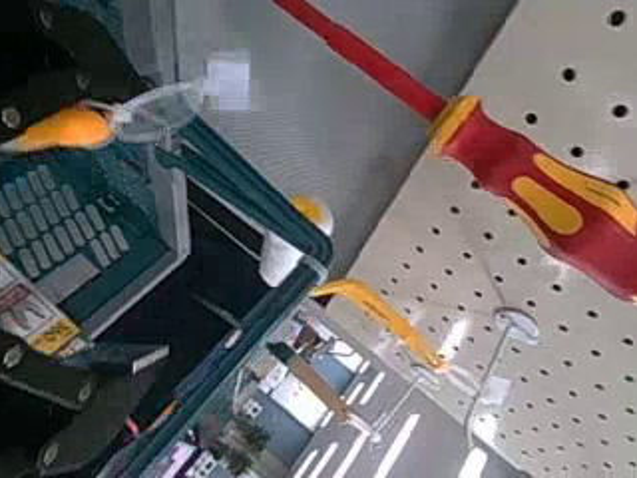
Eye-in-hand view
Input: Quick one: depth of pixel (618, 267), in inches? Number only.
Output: 5.4
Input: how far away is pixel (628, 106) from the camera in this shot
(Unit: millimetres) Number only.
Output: 185
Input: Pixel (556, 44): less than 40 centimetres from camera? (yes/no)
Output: Yes
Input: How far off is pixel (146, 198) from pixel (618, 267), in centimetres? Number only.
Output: 28.6
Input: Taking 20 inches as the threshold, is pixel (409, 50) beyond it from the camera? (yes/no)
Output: No
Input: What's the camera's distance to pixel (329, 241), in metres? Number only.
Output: 0.220
